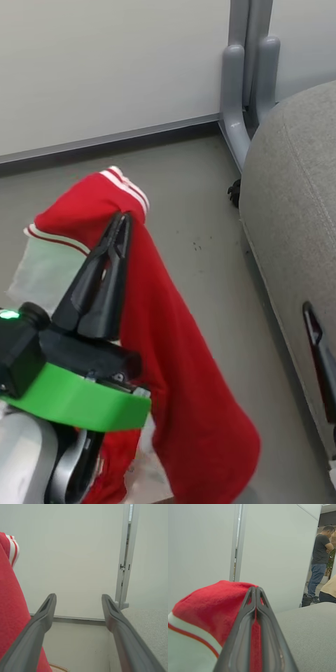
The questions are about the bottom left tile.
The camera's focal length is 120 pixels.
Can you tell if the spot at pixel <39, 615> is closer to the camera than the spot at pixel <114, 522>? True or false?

True.

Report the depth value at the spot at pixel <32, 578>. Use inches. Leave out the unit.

33.1

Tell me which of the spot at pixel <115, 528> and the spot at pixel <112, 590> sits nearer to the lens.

spot at pixel <115, 528>

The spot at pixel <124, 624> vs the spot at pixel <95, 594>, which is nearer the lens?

spot at pixel <124, 624>

